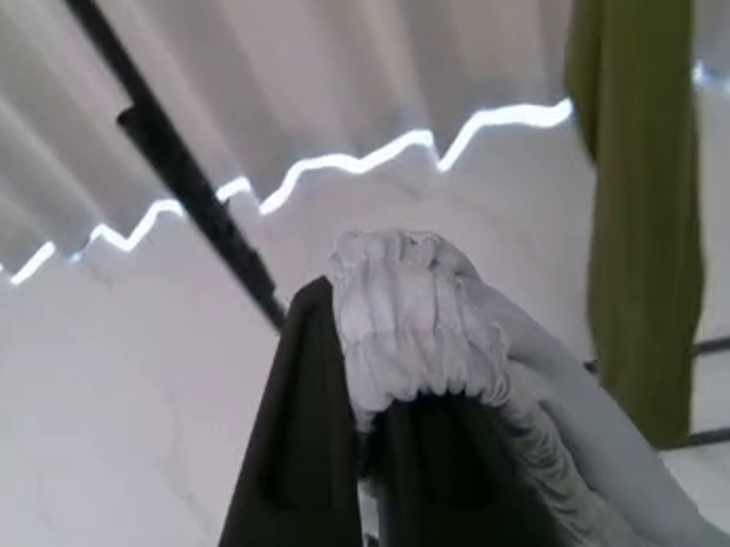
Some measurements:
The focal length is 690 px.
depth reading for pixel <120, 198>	158 cm.
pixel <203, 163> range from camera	152 cm.
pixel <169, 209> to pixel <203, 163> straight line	18 cm.
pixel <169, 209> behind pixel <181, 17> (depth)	39 cm.
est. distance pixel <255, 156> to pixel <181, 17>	34 cm.
